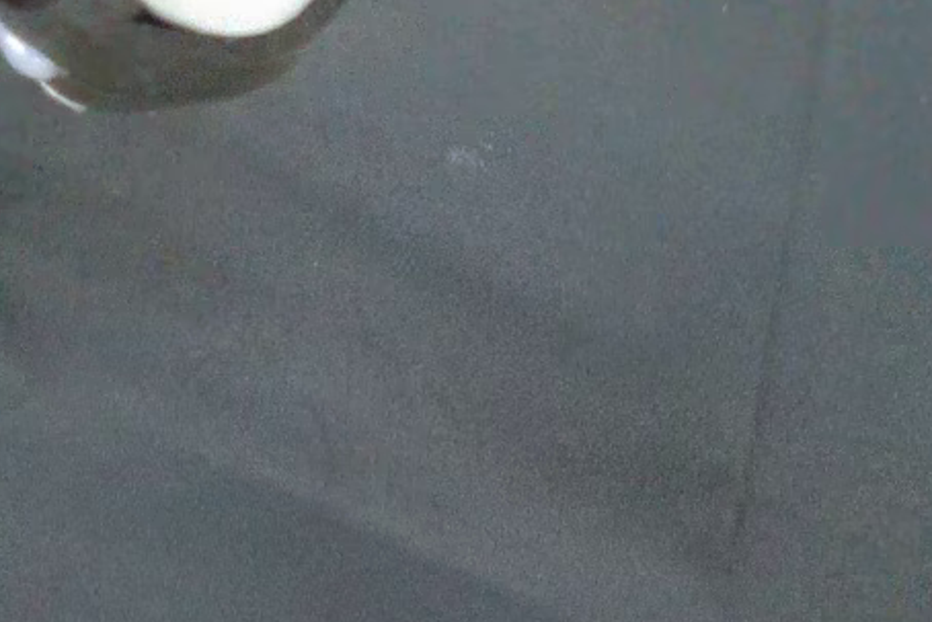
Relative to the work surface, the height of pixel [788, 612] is 0 millimeters.
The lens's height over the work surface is 287 millimeters.
